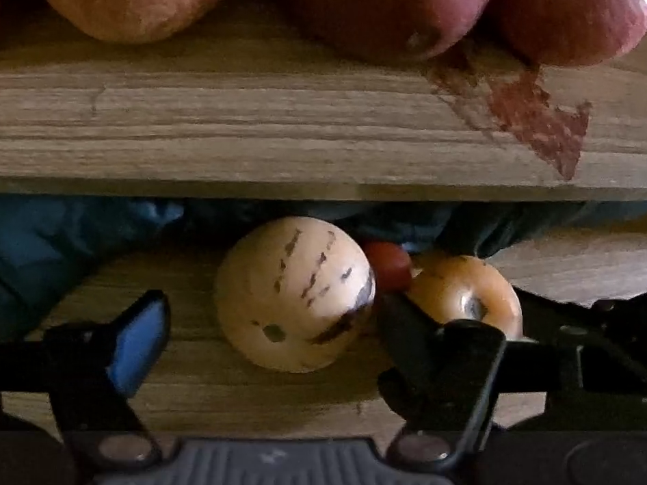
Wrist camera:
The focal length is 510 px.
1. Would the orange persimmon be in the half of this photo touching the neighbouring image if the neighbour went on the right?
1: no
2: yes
2
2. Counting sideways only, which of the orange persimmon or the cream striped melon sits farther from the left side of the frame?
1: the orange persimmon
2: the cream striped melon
1
